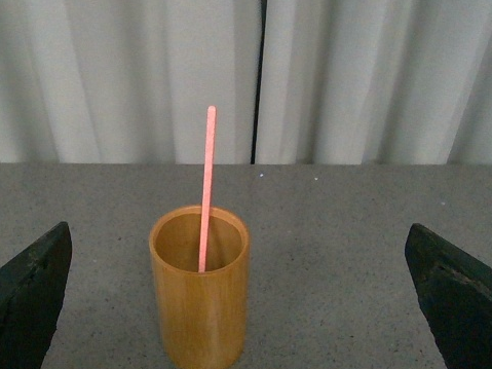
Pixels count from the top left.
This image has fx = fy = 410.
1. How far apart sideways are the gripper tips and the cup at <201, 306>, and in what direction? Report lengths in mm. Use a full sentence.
Measured left/right from the fingertips, the cup at <201, 306> sits 5 mm to the left.
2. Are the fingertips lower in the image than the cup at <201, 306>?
No.
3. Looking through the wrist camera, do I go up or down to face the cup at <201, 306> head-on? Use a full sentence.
Pointing the TCP at the cup at <201, 306> means moving it in the image down.
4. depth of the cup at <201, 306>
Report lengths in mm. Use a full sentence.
The cup at <201, 306> sits 307 mm from the camera.
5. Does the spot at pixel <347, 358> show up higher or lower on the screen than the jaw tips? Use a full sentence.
The spot at pixel <347, 358> is lower in the picture.
